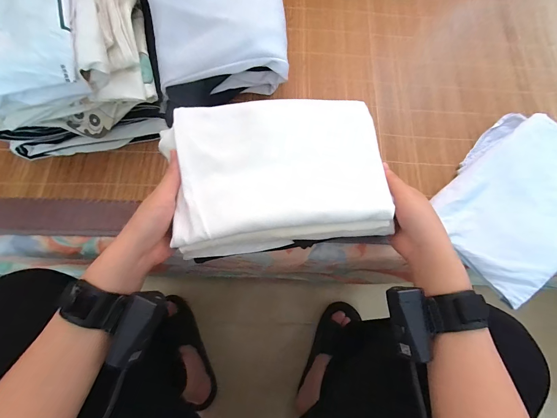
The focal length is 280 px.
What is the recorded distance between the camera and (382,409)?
374mm

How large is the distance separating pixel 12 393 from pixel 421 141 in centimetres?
58.7

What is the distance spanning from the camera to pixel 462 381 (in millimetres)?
256

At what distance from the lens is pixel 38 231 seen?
386 millimetres

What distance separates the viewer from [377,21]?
1.744 feet

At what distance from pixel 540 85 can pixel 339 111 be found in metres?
0.439

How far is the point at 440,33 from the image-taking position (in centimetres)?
53.5

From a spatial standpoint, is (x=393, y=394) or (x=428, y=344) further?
(x=393, y=394)

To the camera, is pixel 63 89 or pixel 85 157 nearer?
pixel 63 89

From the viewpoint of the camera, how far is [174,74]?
1.272ft

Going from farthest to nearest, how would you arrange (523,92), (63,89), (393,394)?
1. (523,92)
2. (393,394)
3. (63,89)

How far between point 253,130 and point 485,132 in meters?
0.401

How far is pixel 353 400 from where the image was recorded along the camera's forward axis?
0.405 meters

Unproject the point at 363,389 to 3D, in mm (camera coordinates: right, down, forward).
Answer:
(123, 264, 404)

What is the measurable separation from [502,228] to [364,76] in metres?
0.323

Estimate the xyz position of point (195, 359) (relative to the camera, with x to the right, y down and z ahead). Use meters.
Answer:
(-0.177, 0.320, 0.589)

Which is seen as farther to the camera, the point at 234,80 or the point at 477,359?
the point at 234,80

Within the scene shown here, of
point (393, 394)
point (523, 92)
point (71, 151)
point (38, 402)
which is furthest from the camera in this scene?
point (523, 92)

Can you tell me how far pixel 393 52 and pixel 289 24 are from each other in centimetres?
20.2

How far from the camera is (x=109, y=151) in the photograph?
427 millimetres

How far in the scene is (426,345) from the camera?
0.270 metres

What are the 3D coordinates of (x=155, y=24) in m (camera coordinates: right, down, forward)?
(-0.169, -0.255, 0.383)

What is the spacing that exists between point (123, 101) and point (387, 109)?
0.406 meters
